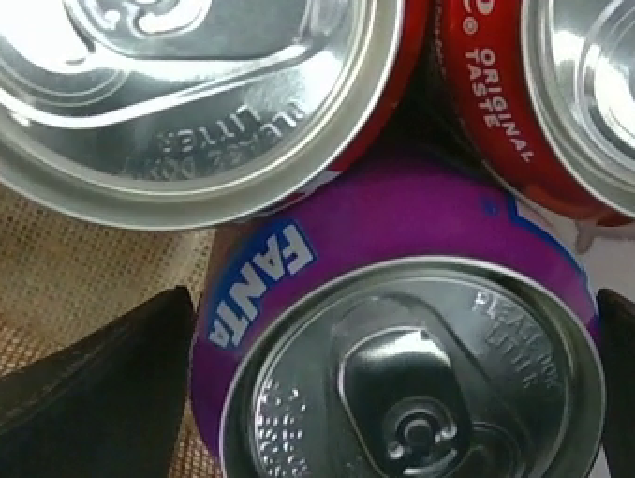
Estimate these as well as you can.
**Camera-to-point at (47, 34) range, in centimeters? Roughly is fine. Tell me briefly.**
Around 8 centimetres.

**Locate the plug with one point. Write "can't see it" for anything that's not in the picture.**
can't see it

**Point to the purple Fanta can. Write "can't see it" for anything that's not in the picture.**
(405, 400)

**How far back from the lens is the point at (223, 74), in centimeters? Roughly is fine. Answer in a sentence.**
The camera is 8 centimetres from the point at (223, 74).

